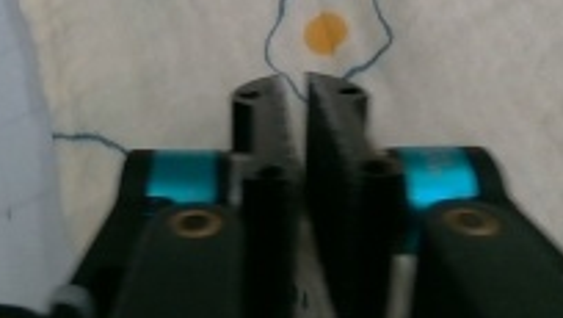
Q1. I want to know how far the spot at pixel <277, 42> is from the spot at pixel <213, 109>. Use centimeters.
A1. 2.0cm

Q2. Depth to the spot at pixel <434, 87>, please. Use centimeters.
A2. 12.0cm

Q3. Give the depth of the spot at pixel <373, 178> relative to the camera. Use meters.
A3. 0.077m

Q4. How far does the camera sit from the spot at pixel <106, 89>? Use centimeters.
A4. 12.6cm

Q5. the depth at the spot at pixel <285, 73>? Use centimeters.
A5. 12.3cm

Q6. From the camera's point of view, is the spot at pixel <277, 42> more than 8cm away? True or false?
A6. true

